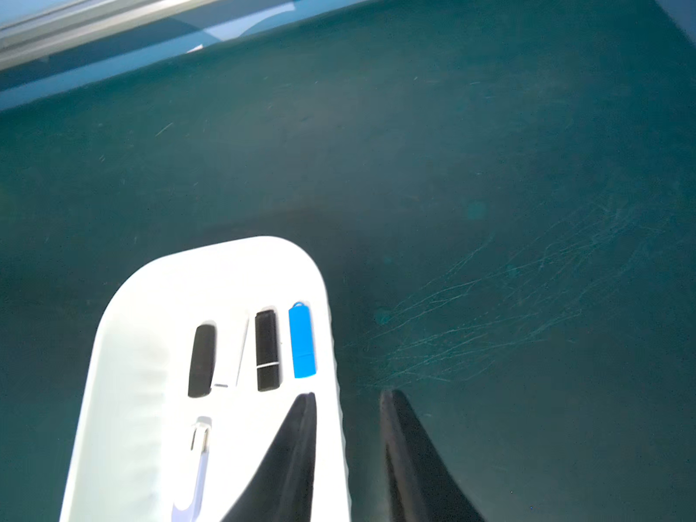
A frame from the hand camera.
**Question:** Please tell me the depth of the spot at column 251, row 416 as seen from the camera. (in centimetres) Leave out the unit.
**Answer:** 23.1

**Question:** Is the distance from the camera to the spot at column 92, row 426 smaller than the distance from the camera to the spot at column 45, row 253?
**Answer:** yes

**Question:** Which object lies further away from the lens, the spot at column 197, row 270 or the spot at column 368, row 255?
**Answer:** spot at column 368, row 255

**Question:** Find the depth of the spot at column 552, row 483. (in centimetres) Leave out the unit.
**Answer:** 19.3

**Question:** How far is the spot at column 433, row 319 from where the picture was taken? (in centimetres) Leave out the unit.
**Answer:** 23.7

